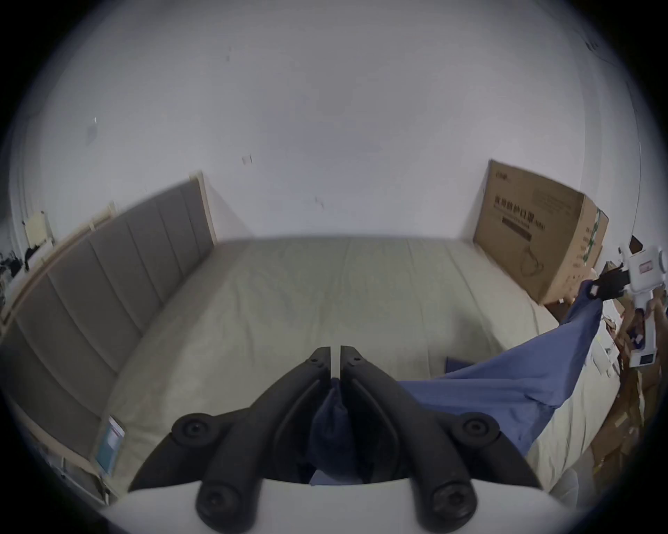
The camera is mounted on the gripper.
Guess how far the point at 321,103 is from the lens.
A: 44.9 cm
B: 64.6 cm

B: 64.6 cm

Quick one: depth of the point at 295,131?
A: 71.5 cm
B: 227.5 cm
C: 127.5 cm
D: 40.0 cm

A: 71.5 cm

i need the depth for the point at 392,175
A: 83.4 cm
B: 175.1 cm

A: 83.4 cm

